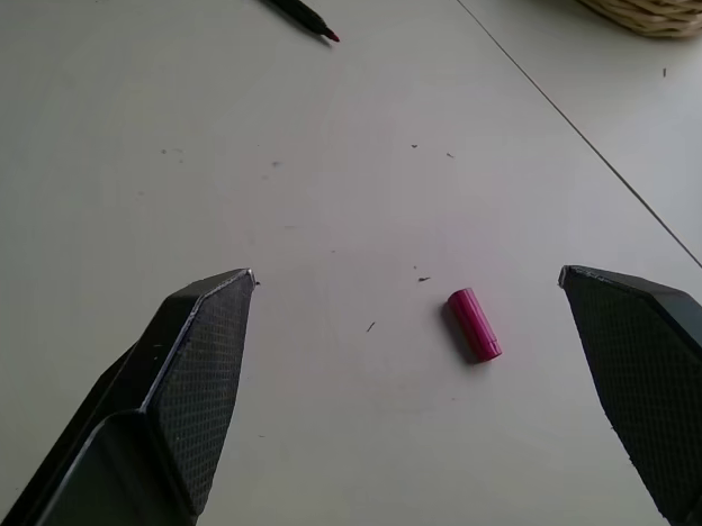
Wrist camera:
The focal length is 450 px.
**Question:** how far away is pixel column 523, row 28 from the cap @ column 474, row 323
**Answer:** 28.4 centimeters

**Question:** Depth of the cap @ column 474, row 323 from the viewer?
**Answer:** 20.5 centimeters

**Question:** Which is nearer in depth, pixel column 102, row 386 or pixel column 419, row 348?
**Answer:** Pixel column 102, row 386

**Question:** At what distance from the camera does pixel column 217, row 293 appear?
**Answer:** 7.9 centimeters

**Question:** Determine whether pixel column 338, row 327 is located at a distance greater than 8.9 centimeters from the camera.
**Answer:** Yes

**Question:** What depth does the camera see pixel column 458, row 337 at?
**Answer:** 20.7 centimeters

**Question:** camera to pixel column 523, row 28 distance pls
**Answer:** 36.3 centimeters

